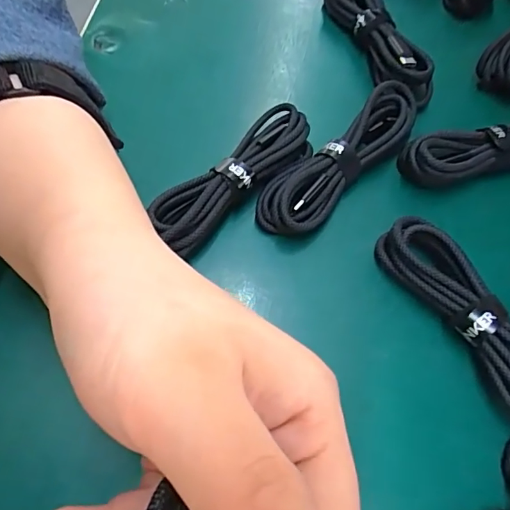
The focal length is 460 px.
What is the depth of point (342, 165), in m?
0.241
